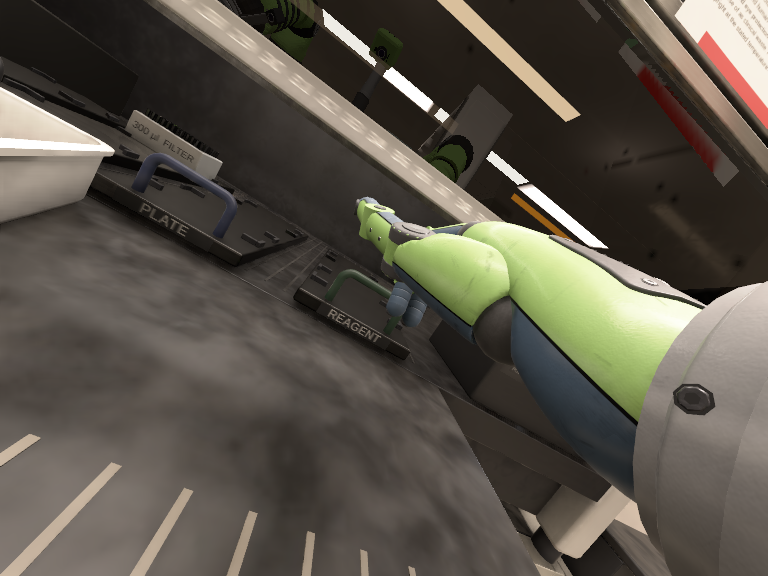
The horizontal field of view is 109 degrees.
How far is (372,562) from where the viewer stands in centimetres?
10.4

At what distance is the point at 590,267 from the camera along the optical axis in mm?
66

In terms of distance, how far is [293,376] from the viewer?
17.8 centimetres

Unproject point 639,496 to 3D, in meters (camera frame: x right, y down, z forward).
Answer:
(0.040, 0.033, 0.043)

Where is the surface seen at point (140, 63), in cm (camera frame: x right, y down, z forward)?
(-72.5, -66.9, 82.3)

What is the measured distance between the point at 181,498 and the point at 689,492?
12.2 centimetres

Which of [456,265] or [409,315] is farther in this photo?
[409,315]

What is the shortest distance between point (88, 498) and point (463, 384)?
359mm

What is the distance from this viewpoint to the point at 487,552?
0.464 feet

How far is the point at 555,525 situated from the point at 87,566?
0.585 metres

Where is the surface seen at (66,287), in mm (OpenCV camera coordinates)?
(-156, 0, 136)

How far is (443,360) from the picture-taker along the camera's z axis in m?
0.447

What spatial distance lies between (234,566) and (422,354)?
0.346m

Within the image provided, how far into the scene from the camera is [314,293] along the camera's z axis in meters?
0.302

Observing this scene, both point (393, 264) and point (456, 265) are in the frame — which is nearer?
point (456, 265)

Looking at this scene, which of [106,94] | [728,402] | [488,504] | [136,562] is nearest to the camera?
[728,402]

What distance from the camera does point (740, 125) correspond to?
0.291 meters

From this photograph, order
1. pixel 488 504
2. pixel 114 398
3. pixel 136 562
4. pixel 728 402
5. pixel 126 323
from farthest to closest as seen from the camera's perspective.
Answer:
pixel 488 504
pixel 126 323
pixel 114 398
pixel 136 562
pixel 728 402

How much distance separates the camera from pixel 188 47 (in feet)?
2.719

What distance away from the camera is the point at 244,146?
90.5cm

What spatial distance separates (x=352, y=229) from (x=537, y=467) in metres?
0.845

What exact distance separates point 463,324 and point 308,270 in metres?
0.412
